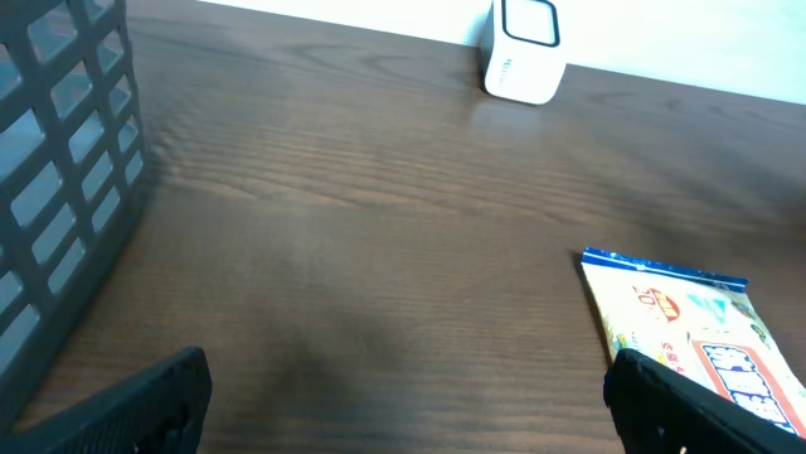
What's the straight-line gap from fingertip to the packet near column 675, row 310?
I'd put it at 26.6 cm.
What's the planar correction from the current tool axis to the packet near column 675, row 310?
Go 18.8 cm right and 10.3 cm down.
